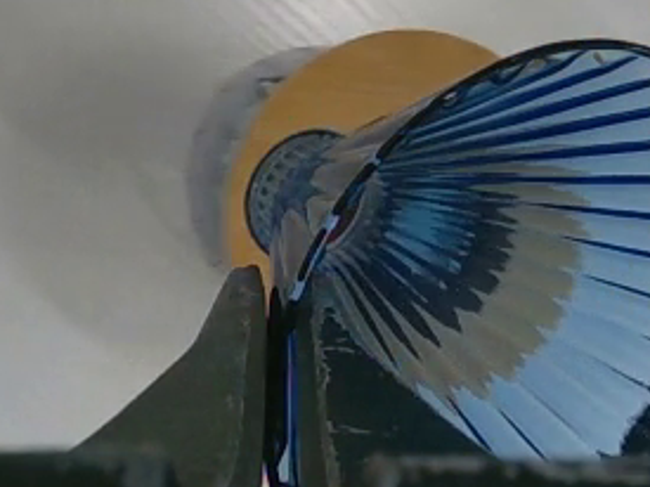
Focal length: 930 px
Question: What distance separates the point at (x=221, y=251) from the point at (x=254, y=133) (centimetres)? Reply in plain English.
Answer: From the point at (x=221, y=251) to the point at (x=254, y=133) it is 10.4 centimeters.

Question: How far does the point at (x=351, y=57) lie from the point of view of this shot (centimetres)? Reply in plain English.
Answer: The point at (x=351, y=57) is at a depth of 29.8 centimeters.

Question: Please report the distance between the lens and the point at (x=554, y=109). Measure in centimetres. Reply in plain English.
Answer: From the lens, the point at (x=554, y=109) is about 17.6 centimeters away.

